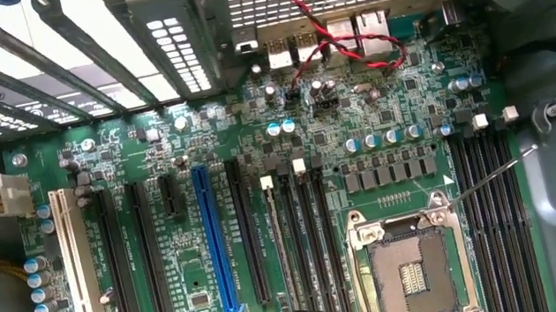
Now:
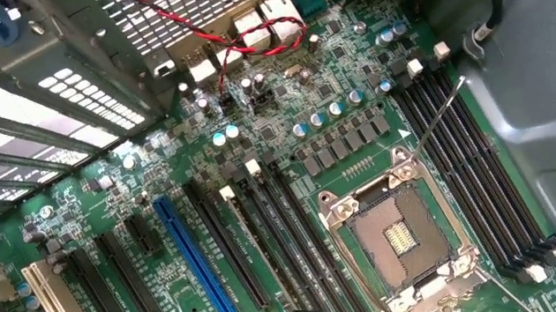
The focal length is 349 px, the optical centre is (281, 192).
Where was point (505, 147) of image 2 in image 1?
[539, 224]
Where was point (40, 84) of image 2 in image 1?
[148, 24]
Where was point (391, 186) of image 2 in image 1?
[420, 226]
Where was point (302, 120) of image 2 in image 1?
[356, 136]
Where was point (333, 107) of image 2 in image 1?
[390, 134]
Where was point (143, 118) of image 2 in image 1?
[210, 86]
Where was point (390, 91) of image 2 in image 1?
[448, 136]
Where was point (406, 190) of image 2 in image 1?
[433, 235]
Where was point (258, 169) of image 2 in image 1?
[302, 169]
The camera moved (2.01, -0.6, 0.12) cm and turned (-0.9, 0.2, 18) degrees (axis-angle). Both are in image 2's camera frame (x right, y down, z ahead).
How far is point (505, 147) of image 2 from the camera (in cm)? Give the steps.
In image 1: (539, 224)
Lens distortion: small
With the camera's turn undone = (539, 224) rotated by (0.9, -0.2, -18) degrees = (534, 138)
Parallax in x = 534 − 505 = 29 px
Pixels from centre = 534 − 281 = 253 px
Depth = (focal length × move right − pixels from centre × move ahead) ÷ parallax = (349 × 2.01 − 253 × 0.12) ÷ 29 = (701.49 − 30.36) ÷ 29 = 671.13 ÷ 29 = 23.1 cm
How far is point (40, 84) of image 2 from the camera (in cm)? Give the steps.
In image 1: (148, 24)
Lens distortion: small
With the camera's turn undone = (148, 24) rotated by (0.9, -0.2, -18) degrees = (99, 67)
Parallax in x = 99 − 40 = 59 px
Pixels from centre = 99 − 281 = -182 px
Depth = (focal length × move right − pixels from centre × move ahead) ÷ parallax = (349 × 2.01 − (-182) × 0.12) ÷ 59 = (701.49 − (-21.84)) ÷ 59 = 723.33 ÷ 59 = 12.3 cm
